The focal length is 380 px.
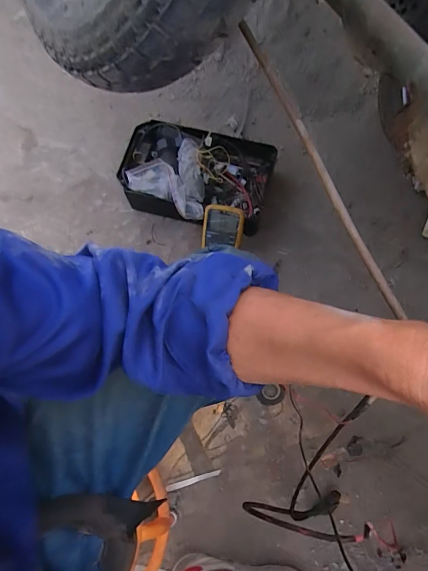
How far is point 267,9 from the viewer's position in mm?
1239

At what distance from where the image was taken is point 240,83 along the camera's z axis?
44.48 inches

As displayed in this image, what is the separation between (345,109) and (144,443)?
107.9cm

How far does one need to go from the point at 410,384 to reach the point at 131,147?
0.929 meters

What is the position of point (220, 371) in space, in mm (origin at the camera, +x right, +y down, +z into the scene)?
(5, 63, 269)

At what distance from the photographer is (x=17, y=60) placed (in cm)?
113.1

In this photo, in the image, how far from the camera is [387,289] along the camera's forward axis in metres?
0.275

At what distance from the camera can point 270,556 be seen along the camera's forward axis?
695mm

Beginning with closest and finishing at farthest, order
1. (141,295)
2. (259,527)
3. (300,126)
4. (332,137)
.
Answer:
(141,295) → (300,126) → (259,527) → (332,137)

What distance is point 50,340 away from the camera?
0.258 metres

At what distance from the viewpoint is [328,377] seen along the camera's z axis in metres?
0.235

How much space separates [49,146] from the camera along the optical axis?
1.034 meters

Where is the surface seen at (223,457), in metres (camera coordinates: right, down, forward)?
(0.022, 0.359, 0.761)

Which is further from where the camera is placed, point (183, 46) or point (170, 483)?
point (170, 483)

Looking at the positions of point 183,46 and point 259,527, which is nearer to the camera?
point 183,46

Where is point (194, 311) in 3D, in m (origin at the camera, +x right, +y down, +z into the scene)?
(-0.013, 0.021, 0.276)

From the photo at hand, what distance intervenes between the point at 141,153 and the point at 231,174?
0.231 metres

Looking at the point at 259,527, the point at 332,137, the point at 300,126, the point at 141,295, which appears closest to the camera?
the point at 141,295

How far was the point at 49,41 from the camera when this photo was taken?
38.9 centimetres

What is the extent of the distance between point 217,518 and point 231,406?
22.1 cm

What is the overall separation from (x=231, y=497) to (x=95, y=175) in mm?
821

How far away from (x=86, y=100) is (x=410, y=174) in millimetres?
861

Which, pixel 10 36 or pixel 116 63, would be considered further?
pixel 10 36
